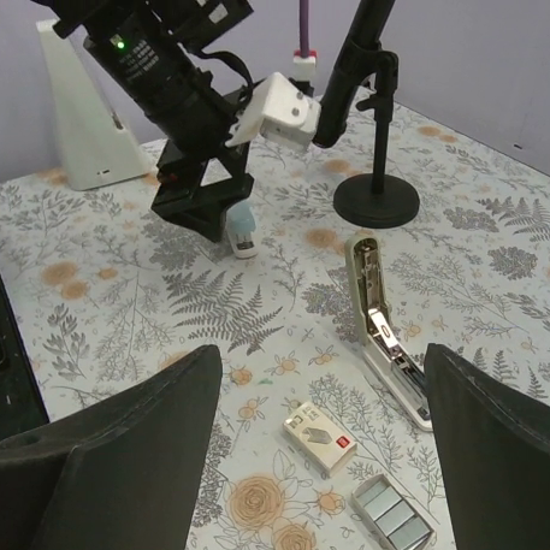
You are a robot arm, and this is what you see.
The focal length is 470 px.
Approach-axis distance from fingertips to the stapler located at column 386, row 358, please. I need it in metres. Approx. 0.143 metres
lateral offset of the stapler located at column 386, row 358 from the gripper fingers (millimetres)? Right by 53 millimetres
